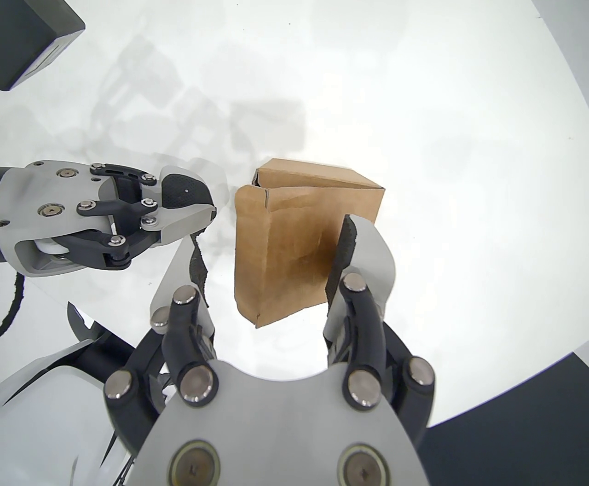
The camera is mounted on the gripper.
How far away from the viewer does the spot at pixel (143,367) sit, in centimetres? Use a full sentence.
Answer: From where the picture was taken, the spot at pixel (143,367) is about 6.8 centimetres away.
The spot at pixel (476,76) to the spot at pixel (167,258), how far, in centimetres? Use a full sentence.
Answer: distance from the spot at pixel (476,76) to the spot at pixel (167,258) is roughly 35.0 centimetres
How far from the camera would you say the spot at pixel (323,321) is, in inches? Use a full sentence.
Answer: The distance between the lens and the spot at pixel (323,321) is 11.0 inches.
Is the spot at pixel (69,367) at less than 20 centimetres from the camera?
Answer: No
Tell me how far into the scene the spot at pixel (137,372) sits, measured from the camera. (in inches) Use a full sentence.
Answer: The spot at pixel (137,372) sits 2.6 inches from the camera.
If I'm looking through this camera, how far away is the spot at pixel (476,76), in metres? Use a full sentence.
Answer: The camera sees the spot at pixel (476,76) at a depth of 0.165 metres.
